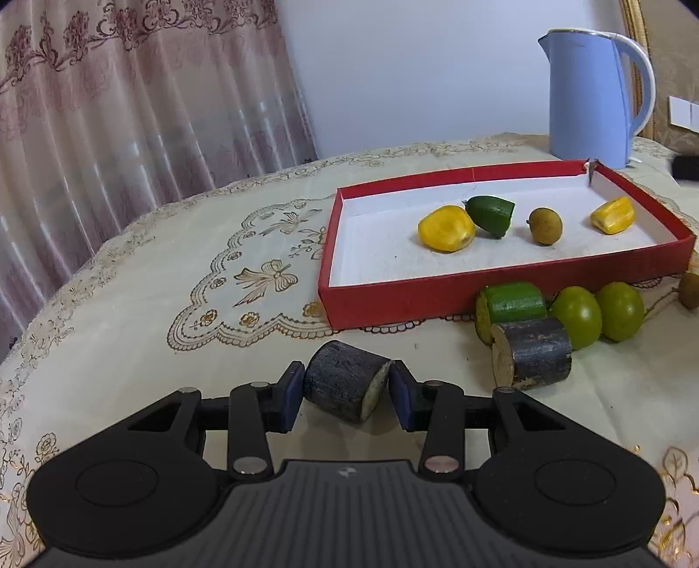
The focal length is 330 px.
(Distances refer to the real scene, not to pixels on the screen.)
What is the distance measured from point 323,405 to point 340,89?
130.4cm

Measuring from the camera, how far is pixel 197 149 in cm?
87.5

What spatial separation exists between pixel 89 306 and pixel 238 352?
29.7 centimetres

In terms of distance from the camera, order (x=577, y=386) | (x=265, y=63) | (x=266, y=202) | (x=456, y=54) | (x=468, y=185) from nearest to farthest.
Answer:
(x=577, y=386) → (x=468, y=185) → (x=266, y=202) → (x=456, y=54) → (x=265, y=63)

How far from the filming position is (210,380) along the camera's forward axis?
198 mm

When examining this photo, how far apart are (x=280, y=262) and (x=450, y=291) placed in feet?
0.570

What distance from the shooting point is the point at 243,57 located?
0.948 meters

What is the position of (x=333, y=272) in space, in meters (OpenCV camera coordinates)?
(-0.011, -0.013, 0.252)

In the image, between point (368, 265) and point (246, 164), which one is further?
point (246, 164)

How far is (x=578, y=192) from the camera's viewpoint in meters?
0.301

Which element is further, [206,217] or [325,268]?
[206,217]

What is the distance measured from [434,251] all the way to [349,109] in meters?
1.146

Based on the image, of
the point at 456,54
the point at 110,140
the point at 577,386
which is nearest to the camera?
the point at 577,386

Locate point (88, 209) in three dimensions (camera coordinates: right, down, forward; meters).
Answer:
(-0.685, -0.213, 0.650)

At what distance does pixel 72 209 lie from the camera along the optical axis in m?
0.575

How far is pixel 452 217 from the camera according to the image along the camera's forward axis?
249 millimetres

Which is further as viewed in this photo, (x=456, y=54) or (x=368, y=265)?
(x=456, y=54)

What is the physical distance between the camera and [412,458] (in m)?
0.131

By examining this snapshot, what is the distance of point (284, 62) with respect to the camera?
3.580 feet

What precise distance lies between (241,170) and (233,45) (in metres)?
0.508

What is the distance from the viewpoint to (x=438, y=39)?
88.8cm

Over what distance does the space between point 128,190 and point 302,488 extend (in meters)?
0.975

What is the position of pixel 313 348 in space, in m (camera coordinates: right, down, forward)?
(-0.021, 0.037, 0.203)
